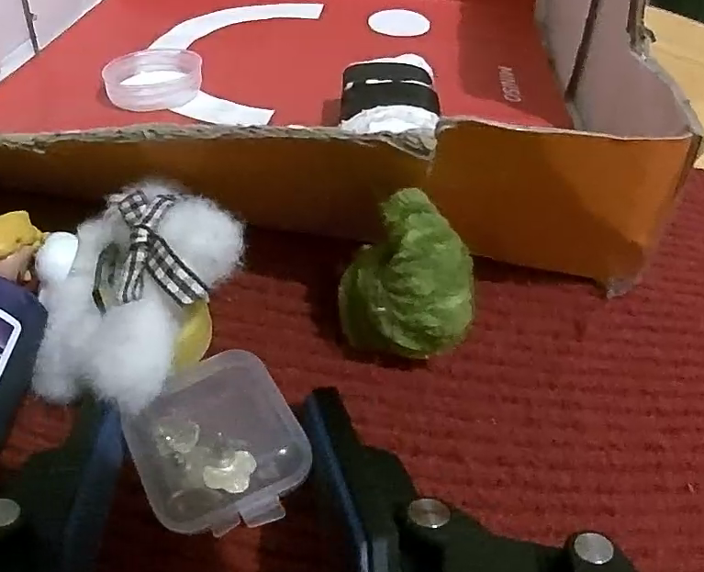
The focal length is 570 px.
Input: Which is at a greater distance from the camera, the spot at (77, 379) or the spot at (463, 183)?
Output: spot at (463, 183)
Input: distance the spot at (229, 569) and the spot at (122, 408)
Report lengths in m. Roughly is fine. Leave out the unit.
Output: 0.04
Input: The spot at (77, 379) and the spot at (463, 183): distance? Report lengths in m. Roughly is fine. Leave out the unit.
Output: 0.10
